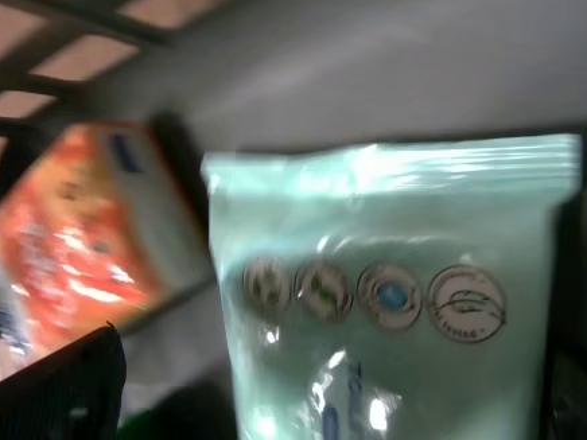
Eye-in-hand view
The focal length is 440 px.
To get the tool pointing straight at the orange pack near (80, 237), which way do I go and by how much? Answer in a sentence.
To point right at the orange pack near (80, 237), I need to shift 7.1 cm to the left and 0.6 cm up.
Looking at this frame, should the TCP go left to align with the pale green pouch near (389, 279)?
no
would 5 cm of forward travel leave the gripper short of the orange pack near (80, 237)
no
From the fingertips, how far forward (along the gripper axis) is the pale green pouch near (389, 279)? Answer in a sentence.
The forward distance from the fingertips along the gripper's axis to the pale green pouch near (389, 279) is 0.7 cm.
